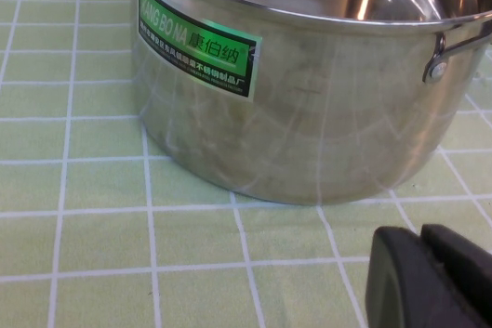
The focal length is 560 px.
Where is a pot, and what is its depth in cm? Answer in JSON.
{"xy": [311, 62], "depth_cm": 26.3}
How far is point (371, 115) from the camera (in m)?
0.289
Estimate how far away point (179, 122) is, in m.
0.331
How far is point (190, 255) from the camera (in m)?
0.304
